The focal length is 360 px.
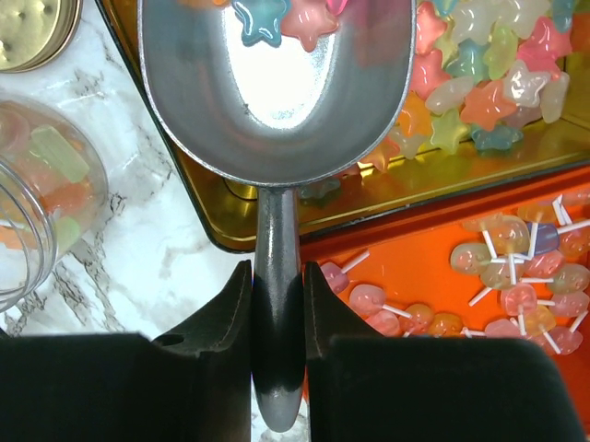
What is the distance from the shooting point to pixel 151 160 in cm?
18.7

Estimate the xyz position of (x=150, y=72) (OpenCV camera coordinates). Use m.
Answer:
(-0.043, -0.044, 0.106)

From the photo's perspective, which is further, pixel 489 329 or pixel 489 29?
pixel 489 329

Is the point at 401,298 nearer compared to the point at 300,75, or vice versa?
the point at 300,75

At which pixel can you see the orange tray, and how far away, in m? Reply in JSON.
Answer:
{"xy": [415, 258], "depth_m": 0.217}

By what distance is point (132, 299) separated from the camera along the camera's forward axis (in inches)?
9.16

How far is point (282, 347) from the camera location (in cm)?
10.8

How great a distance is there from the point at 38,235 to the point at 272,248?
10.0 centimetres

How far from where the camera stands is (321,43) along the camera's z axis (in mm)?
134

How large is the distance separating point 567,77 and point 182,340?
0.602 ft

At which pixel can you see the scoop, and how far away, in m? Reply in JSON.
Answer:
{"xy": [277, 110], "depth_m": 0.137}

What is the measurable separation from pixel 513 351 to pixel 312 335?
47 millimetres

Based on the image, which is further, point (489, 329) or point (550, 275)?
point (489, 329)

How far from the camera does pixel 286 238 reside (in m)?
0.120

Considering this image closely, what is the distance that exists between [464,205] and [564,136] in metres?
0.057

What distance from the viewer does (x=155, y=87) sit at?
107mm

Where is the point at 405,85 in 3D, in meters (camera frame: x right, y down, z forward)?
(0.032, -0.041, 0.108)

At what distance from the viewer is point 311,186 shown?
0.175m

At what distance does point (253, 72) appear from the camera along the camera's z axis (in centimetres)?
13.5
